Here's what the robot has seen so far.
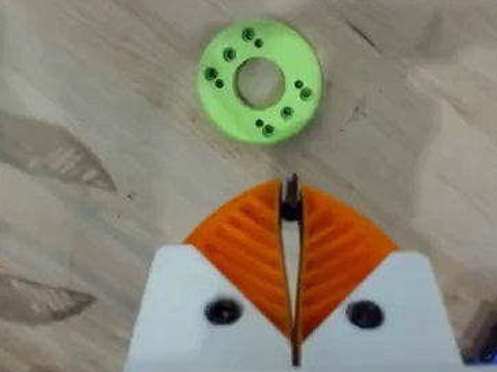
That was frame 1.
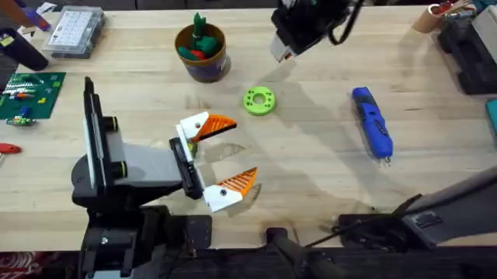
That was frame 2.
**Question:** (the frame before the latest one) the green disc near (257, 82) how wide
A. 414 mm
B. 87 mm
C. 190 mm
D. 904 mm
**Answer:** B. 87 mm

